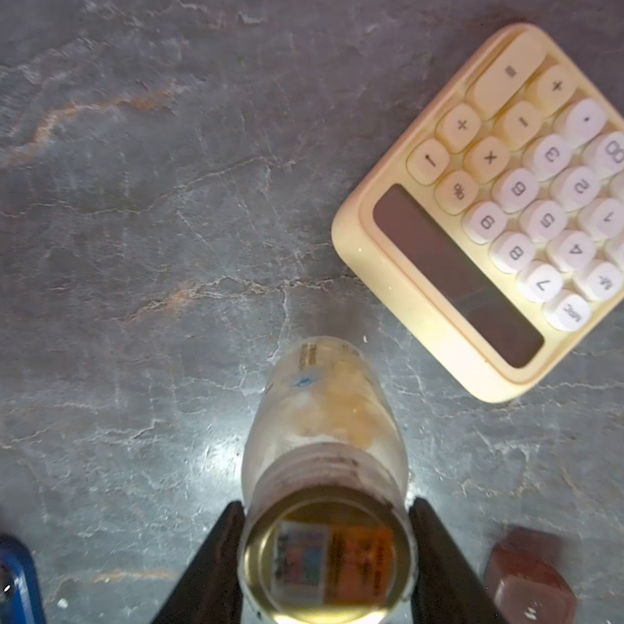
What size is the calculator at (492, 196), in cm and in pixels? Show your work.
Actual span ≈ 12.3 cm
Opposite edges: (417, 119), (606, 315)
Span in the image = √((606 - 417)² + (315 - 119)²) = 272 px
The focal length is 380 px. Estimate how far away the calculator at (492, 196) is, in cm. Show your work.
Distance = focal length × actual span / span in the image = 380 × 12.3 / 272 = 17.2 cm
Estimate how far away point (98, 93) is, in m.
0.195
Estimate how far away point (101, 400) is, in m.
0.220
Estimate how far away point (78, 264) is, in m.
0.209
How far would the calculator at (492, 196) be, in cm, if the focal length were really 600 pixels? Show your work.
Distance = focal length × actual span / span in the image = 600 × 12.3 / 272 = 27.1 cm
